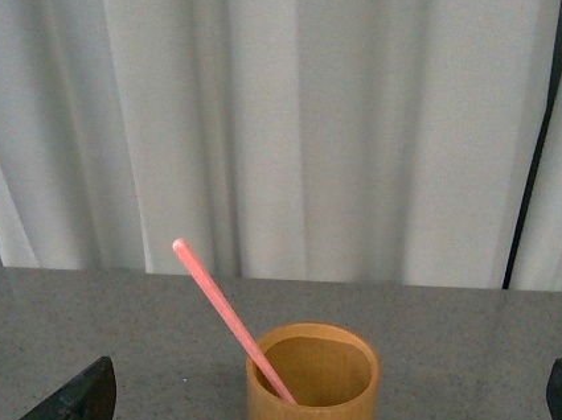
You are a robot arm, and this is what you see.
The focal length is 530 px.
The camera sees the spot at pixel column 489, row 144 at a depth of 54.4 centimeters.
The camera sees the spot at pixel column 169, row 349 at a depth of 52.9 centimeters.
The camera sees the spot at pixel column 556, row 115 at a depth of 54.3 centimeters.
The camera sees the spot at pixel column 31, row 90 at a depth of 57.0 centimeters.
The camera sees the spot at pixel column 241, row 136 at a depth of 58.4 centimeters.
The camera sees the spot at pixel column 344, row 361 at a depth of 34.6 centimeters.
